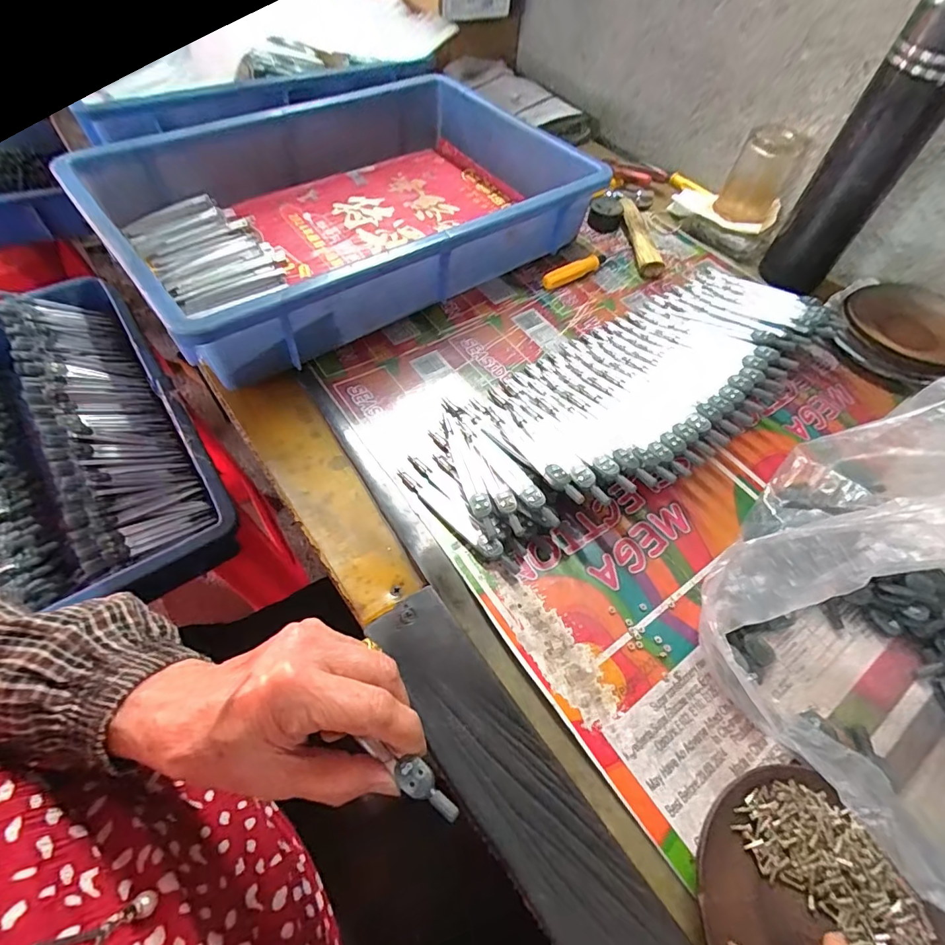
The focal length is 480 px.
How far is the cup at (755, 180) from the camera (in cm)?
53.2
